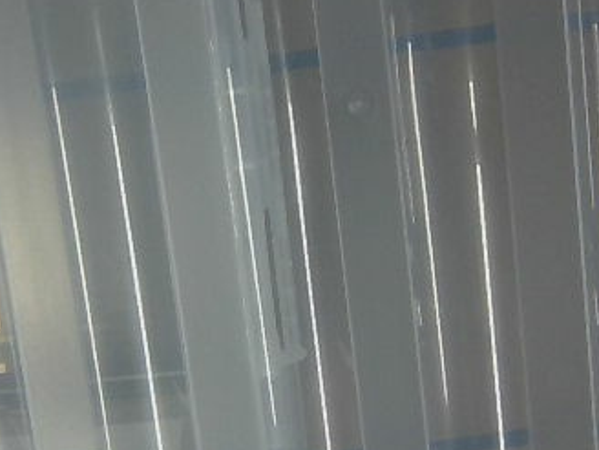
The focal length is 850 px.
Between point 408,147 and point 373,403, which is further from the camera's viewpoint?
point 373,403

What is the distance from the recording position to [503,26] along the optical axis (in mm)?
464

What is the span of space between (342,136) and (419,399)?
16.2 centimetres

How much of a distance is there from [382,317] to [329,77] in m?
0.14

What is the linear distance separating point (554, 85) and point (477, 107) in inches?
1.74

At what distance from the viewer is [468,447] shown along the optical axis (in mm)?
515

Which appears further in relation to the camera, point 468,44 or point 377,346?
point 377,346

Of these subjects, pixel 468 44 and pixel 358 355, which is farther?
pixel 358 355

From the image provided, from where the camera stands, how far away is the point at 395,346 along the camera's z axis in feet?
1.65

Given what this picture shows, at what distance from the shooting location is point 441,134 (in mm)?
476

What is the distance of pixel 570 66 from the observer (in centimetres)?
46.9

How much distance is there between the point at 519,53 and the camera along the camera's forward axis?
0.47 m

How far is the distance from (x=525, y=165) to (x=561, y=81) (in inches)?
2.00

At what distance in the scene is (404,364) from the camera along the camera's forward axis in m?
0.50

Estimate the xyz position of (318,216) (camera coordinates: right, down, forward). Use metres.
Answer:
(0.011, -0.005, 0.485)

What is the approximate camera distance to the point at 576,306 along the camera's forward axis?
0.50 m

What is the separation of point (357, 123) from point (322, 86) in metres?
0.03

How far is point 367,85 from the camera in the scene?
470 mm

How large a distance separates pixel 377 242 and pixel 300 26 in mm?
130

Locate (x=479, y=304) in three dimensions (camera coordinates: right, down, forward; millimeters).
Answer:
(104, 46, 497)

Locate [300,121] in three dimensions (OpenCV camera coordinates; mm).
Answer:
(1, -58, 474)
